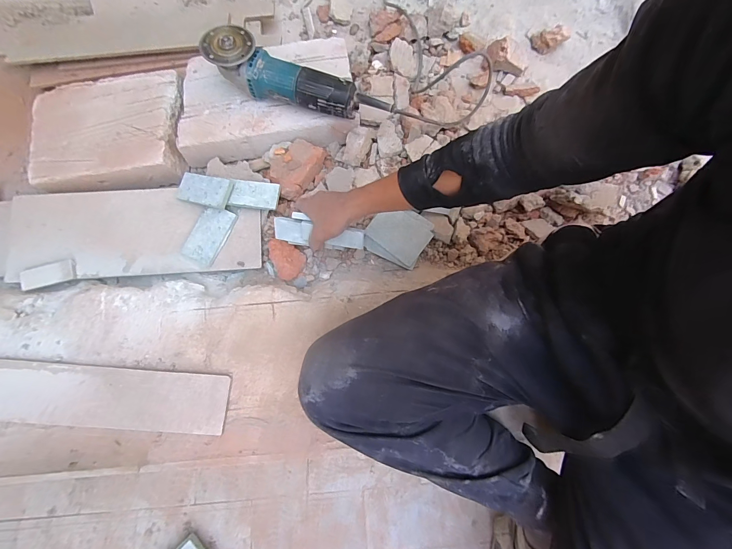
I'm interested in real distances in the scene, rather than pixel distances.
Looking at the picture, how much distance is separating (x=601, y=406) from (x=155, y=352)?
570mm

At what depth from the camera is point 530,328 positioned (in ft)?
1.21

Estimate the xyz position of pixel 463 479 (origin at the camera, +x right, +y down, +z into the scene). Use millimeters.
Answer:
(116, 242, 391)

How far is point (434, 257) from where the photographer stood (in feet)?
1.97

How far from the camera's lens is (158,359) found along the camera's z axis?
0.50 meters

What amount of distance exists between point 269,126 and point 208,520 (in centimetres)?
71.5

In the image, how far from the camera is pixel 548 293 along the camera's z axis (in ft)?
1.25

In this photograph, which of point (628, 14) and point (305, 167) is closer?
point (305, 167)

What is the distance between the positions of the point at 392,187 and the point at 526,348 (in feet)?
0.81

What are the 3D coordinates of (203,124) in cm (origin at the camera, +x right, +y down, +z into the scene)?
(-29.6, -27.3, 60.0)

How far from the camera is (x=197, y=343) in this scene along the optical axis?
1.655 feet

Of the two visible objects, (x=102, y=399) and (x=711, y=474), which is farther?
(x=102, y=399)

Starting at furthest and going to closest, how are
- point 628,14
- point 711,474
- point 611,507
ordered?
1. point 628,14
2. point 611,507
3. point 711,474

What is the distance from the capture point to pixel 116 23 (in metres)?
0.71

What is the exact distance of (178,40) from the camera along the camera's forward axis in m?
0.67

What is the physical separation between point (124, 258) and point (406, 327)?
0.51 m

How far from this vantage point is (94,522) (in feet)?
1.92

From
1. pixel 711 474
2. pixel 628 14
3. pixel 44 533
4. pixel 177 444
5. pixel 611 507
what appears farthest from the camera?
pixel 628 14

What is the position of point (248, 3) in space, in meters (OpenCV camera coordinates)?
(-0.266, -0.611, 0.745)

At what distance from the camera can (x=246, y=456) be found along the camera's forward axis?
18.26 inches

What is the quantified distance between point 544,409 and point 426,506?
14.73 inches

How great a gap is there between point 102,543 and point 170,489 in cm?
13.2

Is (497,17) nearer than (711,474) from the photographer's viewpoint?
No
